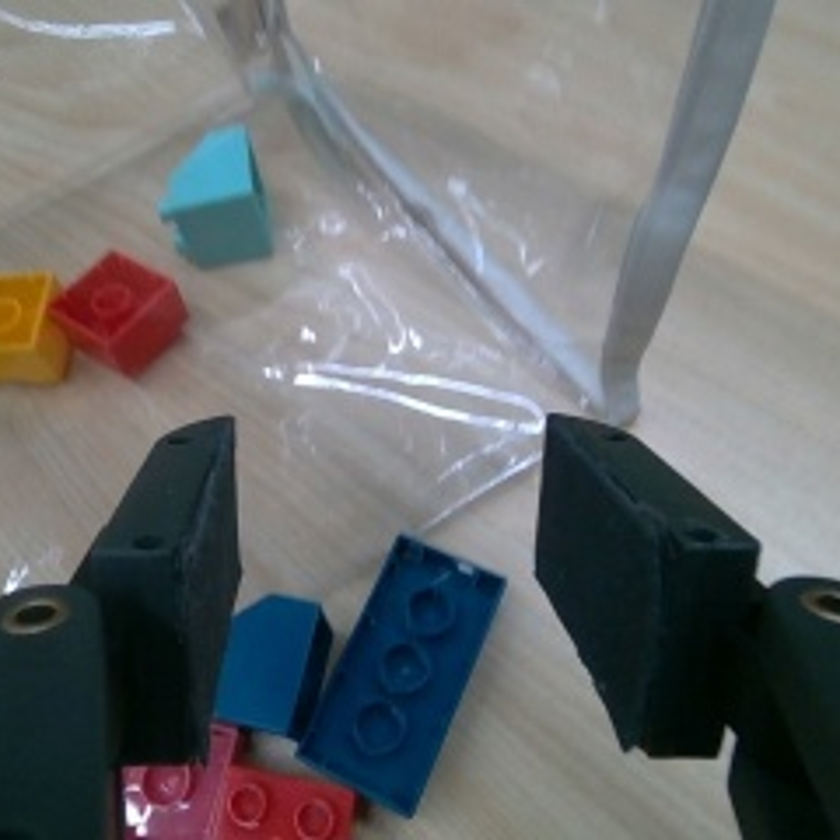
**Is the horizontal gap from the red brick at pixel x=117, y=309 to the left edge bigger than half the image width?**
no

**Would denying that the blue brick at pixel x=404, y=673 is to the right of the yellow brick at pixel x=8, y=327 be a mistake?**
yes

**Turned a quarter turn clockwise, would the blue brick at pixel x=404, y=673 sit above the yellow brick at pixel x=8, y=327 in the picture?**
no

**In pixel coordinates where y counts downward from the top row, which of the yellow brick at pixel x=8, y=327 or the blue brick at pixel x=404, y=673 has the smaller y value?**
the yellow brick

